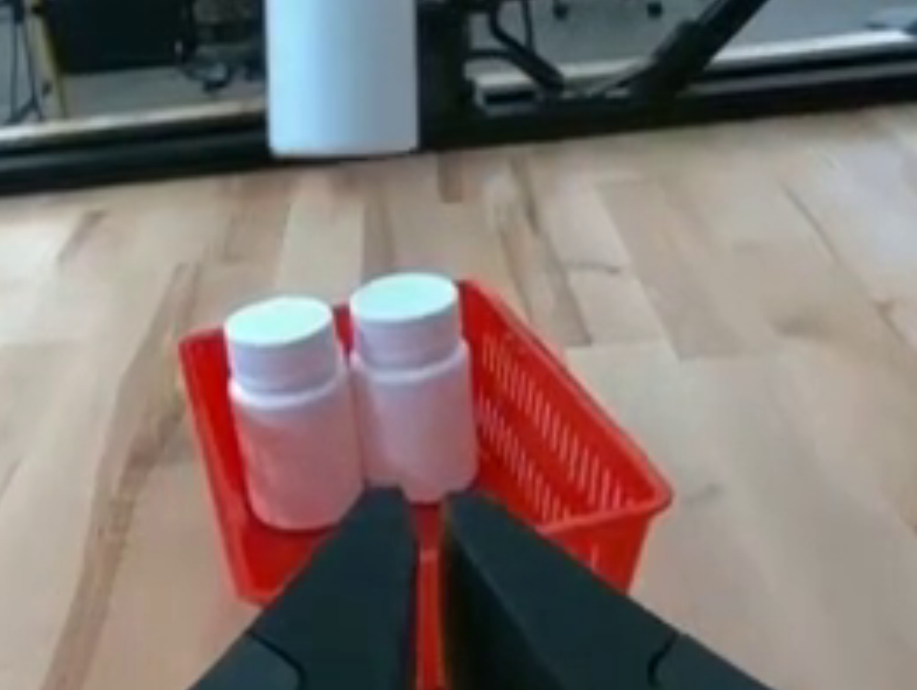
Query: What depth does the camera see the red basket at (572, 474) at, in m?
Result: About 0.342 m.
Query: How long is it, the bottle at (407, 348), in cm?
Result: Somewhere around 7.9 cm.
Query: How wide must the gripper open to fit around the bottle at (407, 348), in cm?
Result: Probably around 3.8 cm.
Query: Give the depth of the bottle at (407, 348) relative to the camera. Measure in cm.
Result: 37.4 cm.
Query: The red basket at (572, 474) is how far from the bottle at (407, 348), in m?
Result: Best guess: 0.068 m.
